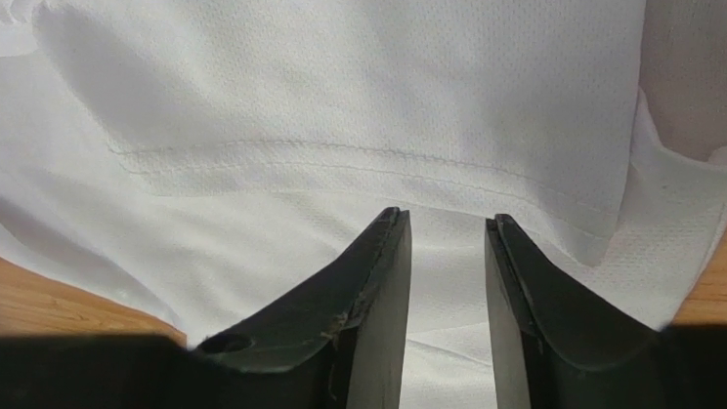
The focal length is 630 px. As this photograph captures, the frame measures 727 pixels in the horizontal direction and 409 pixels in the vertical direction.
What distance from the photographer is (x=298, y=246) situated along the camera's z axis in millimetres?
231

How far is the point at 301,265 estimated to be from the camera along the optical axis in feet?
0.779

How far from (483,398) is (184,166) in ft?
0.452

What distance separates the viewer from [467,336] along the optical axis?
0.219 meters

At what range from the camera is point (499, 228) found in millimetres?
126

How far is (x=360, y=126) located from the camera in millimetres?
179

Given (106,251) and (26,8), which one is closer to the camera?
(26,8)

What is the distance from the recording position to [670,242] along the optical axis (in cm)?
15.4

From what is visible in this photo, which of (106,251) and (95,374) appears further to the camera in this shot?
(106,251)

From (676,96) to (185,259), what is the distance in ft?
0.683

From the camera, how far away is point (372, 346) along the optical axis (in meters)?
0.091

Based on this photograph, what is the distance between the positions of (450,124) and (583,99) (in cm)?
3.7

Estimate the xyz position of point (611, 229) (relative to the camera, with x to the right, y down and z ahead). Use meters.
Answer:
(0.065, 0.007, 0.159)

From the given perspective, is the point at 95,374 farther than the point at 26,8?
No

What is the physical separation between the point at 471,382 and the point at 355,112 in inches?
4.58

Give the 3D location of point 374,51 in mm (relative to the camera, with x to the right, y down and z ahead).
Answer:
(3, -39, 160)

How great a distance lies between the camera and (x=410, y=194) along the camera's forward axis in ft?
0.612
